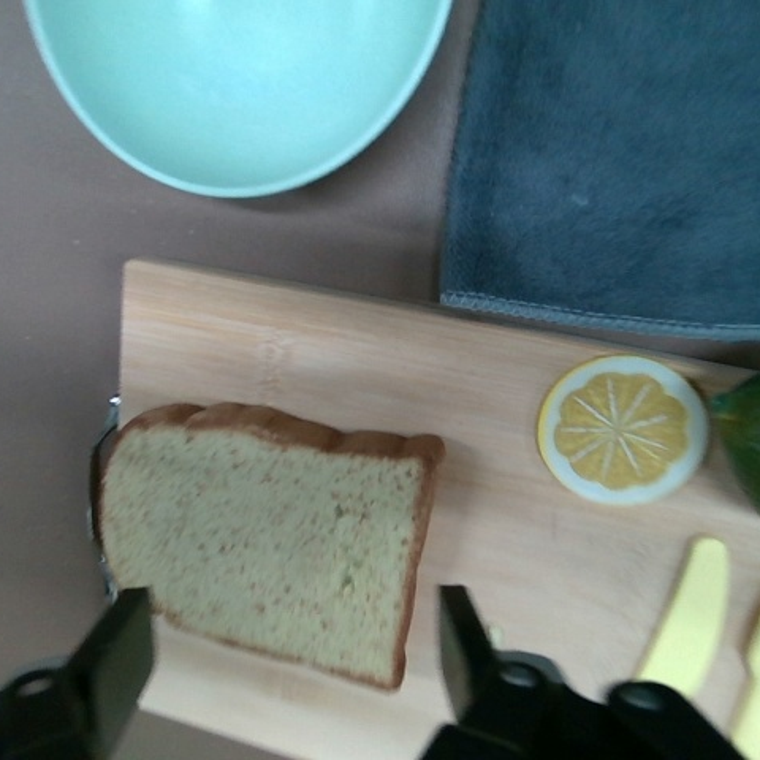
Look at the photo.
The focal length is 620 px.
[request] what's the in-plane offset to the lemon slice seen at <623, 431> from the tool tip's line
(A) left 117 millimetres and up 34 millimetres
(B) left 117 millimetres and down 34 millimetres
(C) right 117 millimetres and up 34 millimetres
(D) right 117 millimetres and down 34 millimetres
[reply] C
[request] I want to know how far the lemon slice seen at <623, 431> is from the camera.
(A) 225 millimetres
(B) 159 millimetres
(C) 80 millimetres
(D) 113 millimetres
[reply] A
